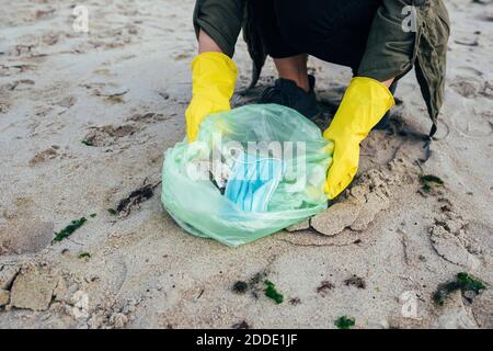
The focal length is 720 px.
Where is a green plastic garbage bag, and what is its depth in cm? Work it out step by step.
Position in the image: (222, 161)
Opposite edges: (163, 201), (332, 146)
Size in the image = sqrt((332 - 163)^2 + (201 - 146)^2) = 178 px
Real size ≈ 36.4 cm
Depth = focal length * real size / size in the image = 720 * 36.4 / 178 = 147.2 cm
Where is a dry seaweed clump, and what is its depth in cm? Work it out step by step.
Position in the image: (457, 285)
Opposite edges: (433, 295), (482, 282)
Size in the image = sqrt((482 - 433)^2 + (295 - 282)^2) = 51 px
Real size ≈ 9.6 cm
Depth = focal length * real size / size in the image = 720 * 9.6 / 51 = 135.5 cm
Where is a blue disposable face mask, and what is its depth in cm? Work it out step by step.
Position in the image: (253, 182)
Opposite edges: (237, 204), (272, 158)
Size in the image = sqrt((272 - 237)^2 + (204 - 158)^2) = 58 px
Real size ≈ 11.7 cm
Depth = focal length * real size / size in the image = 720 * 11.7 / 58 = 145.2 cm
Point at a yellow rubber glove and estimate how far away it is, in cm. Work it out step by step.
Position in the image: (354, 128)
Opposite edges: (328, 196), (373, 79)
Size in the image = sqrt((373 - 328)^2 + (196 - 79)^2) = 125 px
Real size ≈ 26.5 cm
Depth = focal length * real size / size in the image = 720 * 26.5 / 125 = 152.6 cm
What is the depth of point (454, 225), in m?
1.504
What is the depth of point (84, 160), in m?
1.722
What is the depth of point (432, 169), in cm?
168.3
